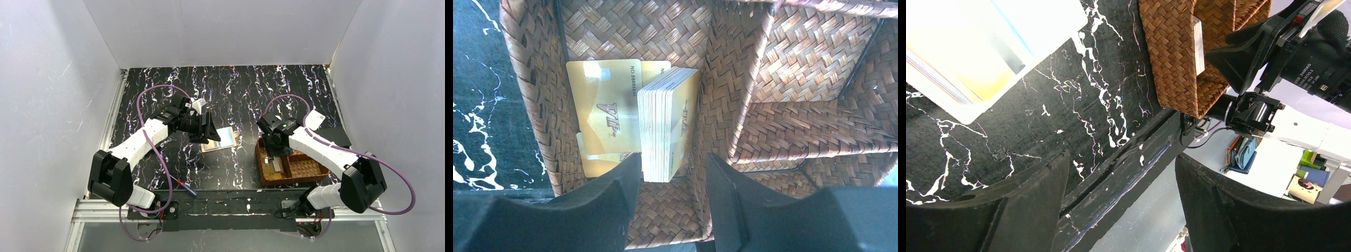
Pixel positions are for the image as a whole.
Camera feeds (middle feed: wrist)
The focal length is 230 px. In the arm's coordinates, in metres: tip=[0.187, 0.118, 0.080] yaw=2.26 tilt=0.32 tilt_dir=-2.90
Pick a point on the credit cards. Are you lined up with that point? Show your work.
Credit cards: pixel (665, 126)
Spot straight below the gripper: (660, 137)
Gap right in the image ≈ 0.004 m
Gap up in the image ≈ 0.010 m
Image right, in the arm's axes = (cos(yaw), sin(yaw)) = (cos(2.26), sin(2.26)) = (-0.636, 0.772)
Image up, in the arm's axes = (-sin(yaw), cos(yaw)) = (-0.772, -0.636)
Move = gap right * image right + gap up * image up = 0.004 * (-0.636, 0.772) + 0.010 * (-0.772, -0.636) = (-0.010, -0.003) m
Target = tip + move = (0.187, 0.118) + (-0.010, -0.003) = (0.177, 0.115) m
Distance to move = sqrt((-0.010)^2 + (-0.003)^2) = 0.010 m
Lined up (within 0.02 m)? 0.010 < 0.02, so yes
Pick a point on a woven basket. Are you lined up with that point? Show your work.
Woven basket: pixel (789, 78)
Spot straight below the gripper: (660, 137)
Gap right in the image ≈ 0.127 m
Gap up in the image ≈ 0.019 m
Image right, in the arm's axes = (cos(yaw), sin(yaw)) = (cos(2.26), sin(2.26)) = (-0.636, 0.772)
Image up, in the arm's axes = (-sin(yaw), cos(yaw)) = (-0.772, -0.636)
Move = gap right * image right + gap up * image up = 0.127 * (-0.636, 0.772) + 0.019 * (-0.772, -0.636) = (-0.095, 0.086) m
Target = tip + move = (0.187, 0.118) + (-0.095, 0.086) = (0.092, 0.204) m
Distance to move = sqrt((-0.095)^2 + 0.086^2) = 0.128 m
Lined up (within 0.02 m)? 0.128 >= 0.02, so no
